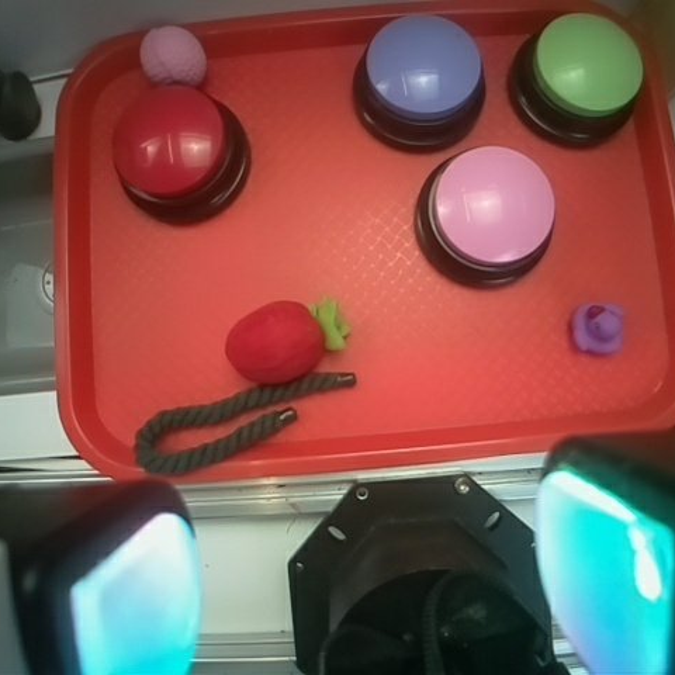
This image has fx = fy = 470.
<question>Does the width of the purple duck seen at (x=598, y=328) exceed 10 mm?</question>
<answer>yes</answer>
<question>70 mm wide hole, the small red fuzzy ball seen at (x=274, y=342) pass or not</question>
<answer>yes</answer>
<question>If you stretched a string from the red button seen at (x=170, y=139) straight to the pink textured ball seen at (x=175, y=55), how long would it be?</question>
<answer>60 mm</answer>
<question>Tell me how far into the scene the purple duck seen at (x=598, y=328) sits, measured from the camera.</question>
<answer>279 mm</answer>
